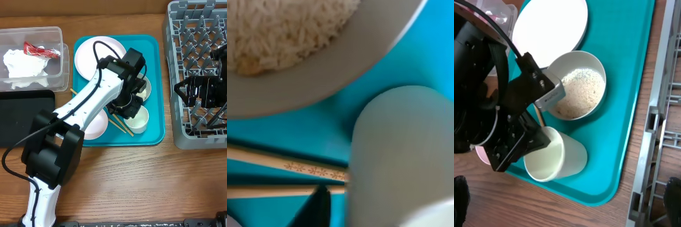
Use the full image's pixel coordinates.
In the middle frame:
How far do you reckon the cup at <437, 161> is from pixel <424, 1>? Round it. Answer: 2 inches
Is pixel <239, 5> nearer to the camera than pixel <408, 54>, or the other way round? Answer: pixel <239, 5>
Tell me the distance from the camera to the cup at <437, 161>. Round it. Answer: 3 inches
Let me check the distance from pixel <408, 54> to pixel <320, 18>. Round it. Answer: 2 inches
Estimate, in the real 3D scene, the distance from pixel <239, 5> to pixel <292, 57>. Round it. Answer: 1 inch
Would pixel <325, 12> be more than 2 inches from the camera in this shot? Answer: yes
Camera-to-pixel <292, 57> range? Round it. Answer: 4 inches
